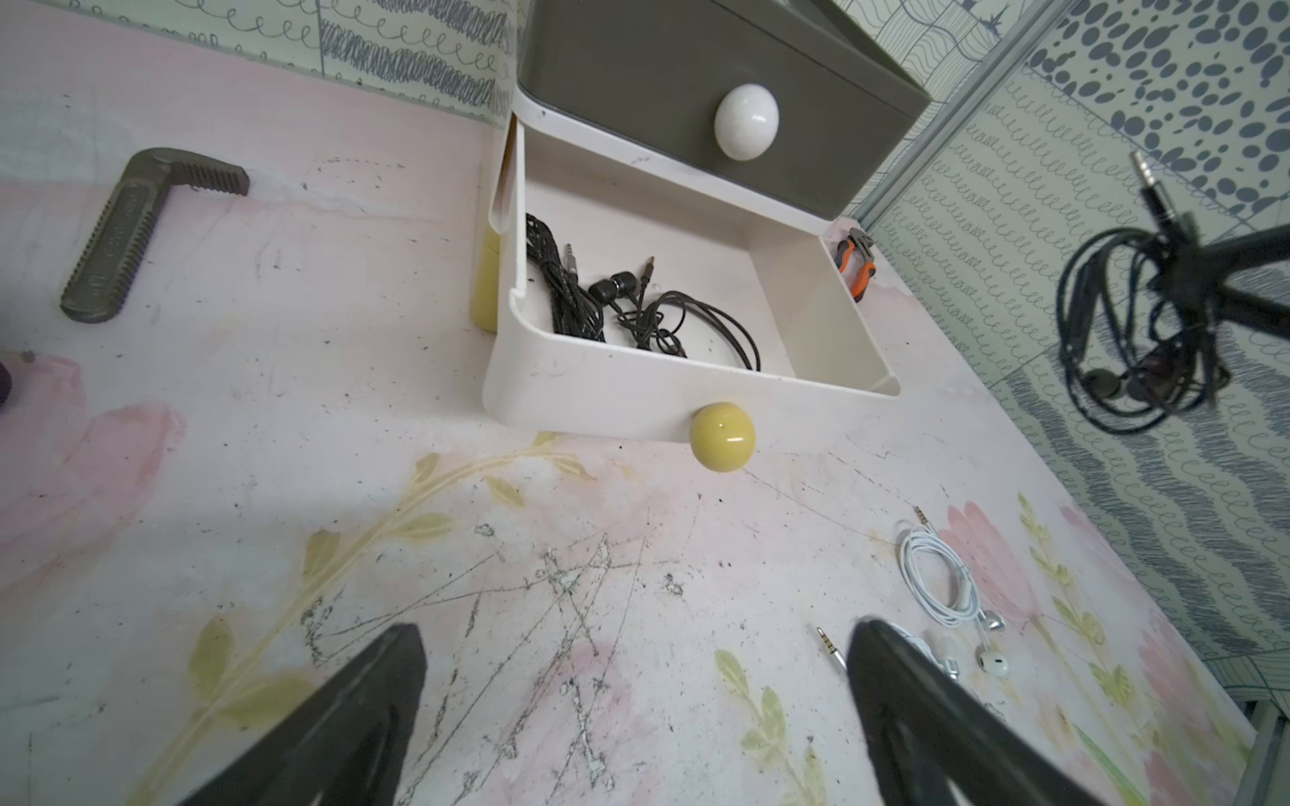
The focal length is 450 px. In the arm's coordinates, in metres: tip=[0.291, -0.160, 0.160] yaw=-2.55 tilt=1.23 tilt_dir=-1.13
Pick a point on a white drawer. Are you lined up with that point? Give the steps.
White drawer: at (571, 384)
Where the gripper would land if lowered straight down: (508, 739)
Offset right in the image: about -0.015 m, after correcting for the viewing angle (in raw pixels, the point is right of the landing spot)
Offset up in the image: about 0.091 m
Image right, in the arm's axes = (cos(yaw), sin(yaw)) = (cos(-2.55), sin(-2.55)) = (-0.830, -0.558)
Image up, in the arm's axes = (-sin(yaw), cos(yaw)) = (0.558, -0.830)
Move = offset right * image right + offset up * image up = -0.015 * (-0.830, -0.558) + 0.091 * (0.558, -0.830) = (0.063, -0.067) m
Target = tip + move = (0.291, -0.160) + (0.063, -0.067) = (0.354, -0.227) m
Length of the move = sqrt(0.063^2 + (-0.067)^2) = 0.092 m
Lined up (within 0.02 m)? 0.092 >= 0.02, so no
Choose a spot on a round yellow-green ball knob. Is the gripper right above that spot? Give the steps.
Round yellow-green ball knob: at (723, 438)
Where the gripper would land if lowered straight down: (508, 739)
Offset right in the image: about 0.052 m
Offset up in the image: about 0.088 m
Image right, in the arm's axes = (cos(yaw), sin(yaw)) = (cos(-2.55), sin(-2.55)) = (-0.830, -0.558)
Image up, in the arm's axes = (-sin(yaw), cos(yaw)) = (0.558, -0.830)
Move = offset right * image right + offset up * image up = 0.052 * (-0.830, -0.558) + 0.088 * (0.558, -0.830) = (0.006, -0.102) m
Target = tip + move = (0.291, -0.160) + (0.006, -0.102) = (0.297, -0.262) m
Length of the move = sqrt(0.006^2 + (-0.102)^2) = 0.102 m
Lined up (within 0.02 m)? 0.102 >= 0.02, so no
